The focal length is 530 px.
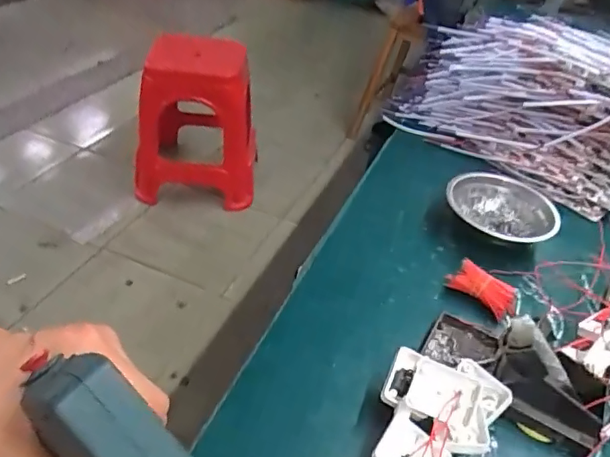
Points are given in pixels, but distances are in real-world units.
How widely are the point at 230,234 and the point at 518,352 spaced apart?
132.8 centimetres

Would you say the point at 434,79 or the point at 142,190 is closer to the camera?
the point at 434,79

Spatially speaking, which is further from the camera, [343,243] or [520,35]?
[520,35]

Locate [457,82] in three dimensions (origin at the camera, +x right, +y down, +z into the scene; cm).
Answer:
(22.0, -21.0, 75.7)

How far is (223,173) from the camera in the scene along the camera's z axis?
5.379ft

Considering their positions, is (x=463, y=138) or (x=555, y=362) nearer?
(x=555, y=362)

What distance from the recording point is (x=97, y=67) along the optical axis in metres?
2.452

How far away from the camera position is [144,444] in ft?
0.647

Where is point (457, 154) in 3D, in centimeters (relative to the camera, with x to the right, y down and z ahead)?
(22.4, -10.9, 77.5)

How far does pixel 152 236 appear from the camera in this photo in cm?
164.4

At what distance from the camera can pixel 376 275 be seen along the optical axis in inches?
21.77

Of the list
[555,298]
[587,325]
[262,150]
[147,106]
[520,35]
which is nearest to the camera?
[587,325]

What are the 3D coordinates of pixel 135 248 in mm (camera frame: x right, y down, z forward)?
(-514, 59, 1598)

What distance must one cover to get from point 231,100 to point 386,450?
131.8 centimetres

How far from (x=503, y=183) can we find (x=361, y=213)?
0.192m

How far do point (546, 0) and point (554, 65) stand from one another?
31.48 inches

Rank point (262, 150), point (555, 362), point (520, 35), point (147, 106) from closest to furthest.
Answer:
point (555, 362) → point (520, 35) → point (147, 106) → point (262, 150)

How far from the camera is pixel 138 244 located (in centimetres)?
161.1

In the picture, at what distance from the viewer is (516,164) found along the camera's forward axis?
72.6 centimetres

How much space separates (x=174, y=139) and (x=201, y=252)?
0.630 metres

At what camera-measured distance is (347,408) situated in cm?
42.7

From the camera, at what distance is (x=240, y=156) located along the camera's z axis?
1.631 metres

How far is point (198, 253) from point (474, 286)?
4.030ft
